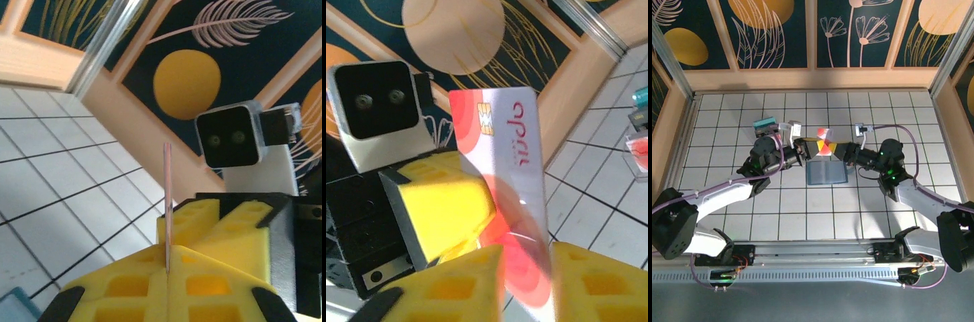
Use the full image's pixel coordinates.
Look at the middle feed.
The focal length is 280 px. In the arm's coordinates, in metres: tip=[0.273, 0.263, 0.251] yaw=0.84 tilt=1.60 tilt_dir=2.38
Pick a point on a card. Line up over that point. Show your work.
Card: pixel (508, 159)
Spot straight below the gripper: (529, 259)
Gap right in the image ≈ 0.019 m, ignoring height (the point only appears left of the landing spot because of the viewpoint)
Gap up in the image ≈ 0.012 m
Image right, in the arm's axes = (cos(yaw), sin(yaw)) = (cos(0.84), sin(0.84)) = (0.667, 0.745)
Image up, in the arm's axes = (-sin(yaw), cos(yaw)) = (-0.745, 0.667)
Move = gap right * image right + gap up * image up = 0.019 * (0.667, 0.745) + 0.012 * (-0.745, 0.667) = (0.004, 0.022) m
Target = tip + move = (0.273, 0.263) + (0.004, 0.022) = (0.277, 0.285) m
Length of the move = sqrt(0.004^2 + 0.022^2) = 0.022 m
Lined up to begin with (within 0.02 m)? 0.022 >= 0.02, so no
